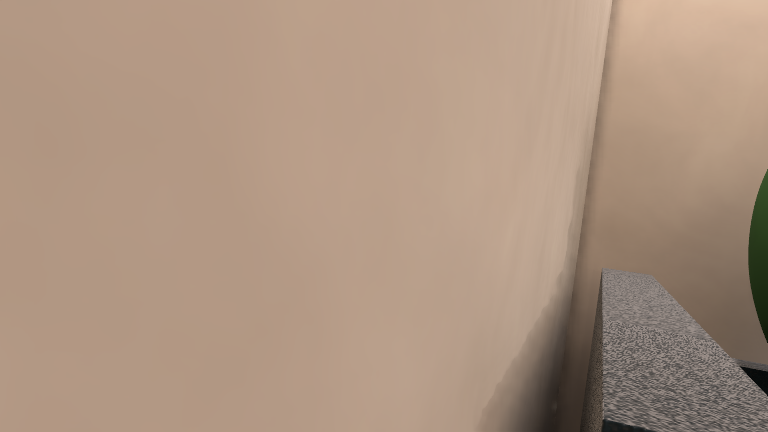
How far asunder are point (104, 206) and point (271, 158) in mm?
41

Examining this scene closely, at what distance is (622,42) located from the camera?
184.1cm

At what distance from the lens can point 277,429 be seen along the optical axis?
12.9 cm

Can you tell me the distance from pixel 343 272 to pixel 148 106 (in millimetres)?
80

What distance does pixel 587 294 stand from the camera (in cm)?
187.0

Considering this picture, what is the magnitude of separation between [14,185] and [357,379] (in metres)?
0.124

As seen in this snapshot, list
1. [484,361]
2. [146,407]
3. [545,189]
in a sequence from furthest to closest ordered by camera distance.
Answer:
[545,189] > [484,361] > [146,407]

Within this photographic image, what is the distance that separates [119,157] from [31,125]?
0.013 metres

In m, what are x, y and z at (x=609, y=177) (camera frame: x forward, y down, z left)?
(1.850, -0.126, -0.740)

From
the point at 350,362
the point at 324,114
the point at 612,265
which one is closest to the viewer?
the point at 324,114

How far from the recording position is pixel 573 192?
3.809 ft

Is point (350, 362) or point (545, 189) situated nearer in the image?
point (350, 362)

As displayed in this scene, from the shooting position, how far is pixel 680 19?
178.1 cm

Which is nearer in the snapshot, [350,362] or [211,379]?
[211,379]

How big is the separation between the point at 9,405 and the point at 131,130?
0.038m

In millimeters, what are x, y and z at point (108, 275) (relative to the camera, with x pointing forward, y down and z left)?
(78, 8, 38)

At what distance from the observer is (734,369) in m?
0.589

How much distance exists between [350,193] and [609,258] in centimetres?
186.1

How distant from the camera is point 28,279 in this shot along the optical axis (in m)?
0.067

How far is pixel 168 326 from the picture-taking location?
0.091 m

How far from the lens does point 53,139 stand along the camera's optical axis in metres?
0.068

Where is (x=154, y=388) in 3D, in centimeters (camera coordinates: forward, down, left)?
(9.0, 2.7, 3.7)

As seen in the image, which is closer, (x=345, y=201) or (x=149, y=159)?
(x=149, y=159)
